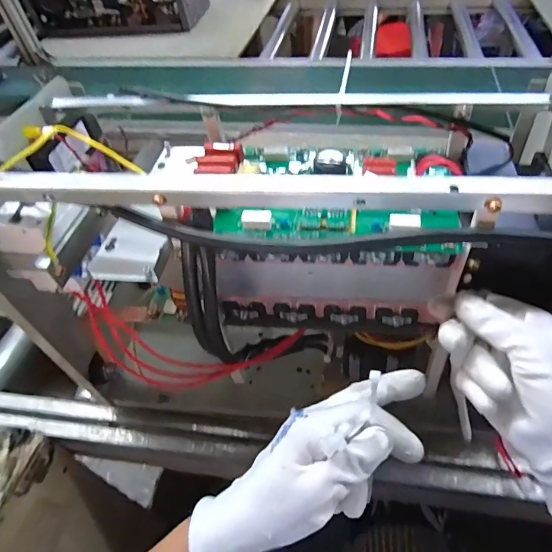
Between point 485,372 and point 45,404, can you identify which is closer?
point 485,372

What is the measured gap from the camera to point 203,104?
14.11 inches

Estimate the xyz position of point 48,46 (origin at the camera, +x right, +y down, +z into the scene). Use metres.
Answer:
(-0.722, -0.749, 1.382)

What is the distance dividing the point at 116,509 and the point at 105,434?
9.12 inches

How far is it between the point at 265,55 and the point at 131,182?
3.687 feet

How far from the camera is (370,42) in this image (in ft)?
3.994

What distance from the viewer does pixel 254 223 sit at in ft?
1.028

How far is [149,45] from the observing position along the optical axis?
4.495ft

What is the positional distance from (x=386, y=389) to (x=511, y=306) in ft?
0.347

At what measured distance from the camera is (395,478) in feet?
1.457

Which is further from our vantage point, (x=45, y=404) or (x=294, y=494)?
(x=45, y=404)

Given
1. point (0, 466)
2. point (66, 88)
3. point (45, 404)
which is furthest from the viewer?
point (45, 404)

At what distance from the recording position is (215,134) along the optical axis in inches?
14.73

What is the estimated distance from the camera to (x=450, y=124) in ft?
1.062

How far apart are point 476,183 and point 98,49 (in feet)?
4.998

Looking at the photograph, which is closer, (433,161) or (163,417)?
(433,161)

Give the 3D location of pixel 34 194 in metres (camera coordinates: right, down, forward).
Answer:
(-0.170, -0.060, 0.314)

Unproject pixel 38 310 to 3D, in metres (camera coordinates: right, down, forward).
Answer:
(-0.214, 0.030, 0.411)

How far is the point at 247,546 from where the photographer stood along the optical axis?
10.53 inches

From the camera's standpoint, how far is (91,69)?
130.1cm

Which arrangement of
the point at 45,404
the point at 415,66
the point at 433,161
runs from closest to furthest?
the point at 433,161
the point at 45,404
the point at 415,66

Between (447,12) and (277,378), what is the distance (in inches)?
61.07

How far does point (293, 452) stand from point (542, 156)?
1.019 ft
